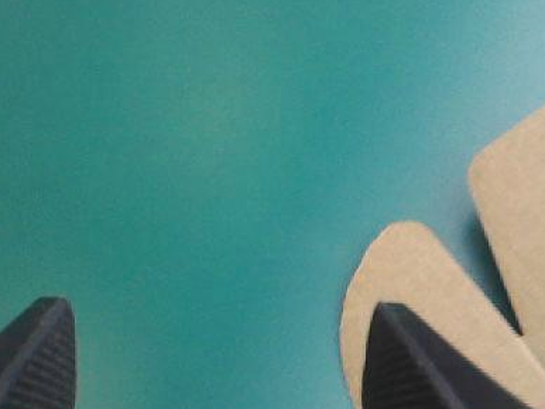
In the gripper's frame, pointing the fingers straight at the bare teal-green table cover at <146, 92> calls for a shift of 0.049 metres to the left and 0.052 metres down.
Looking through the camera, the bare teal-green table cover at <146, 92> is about 0.490 metres away.
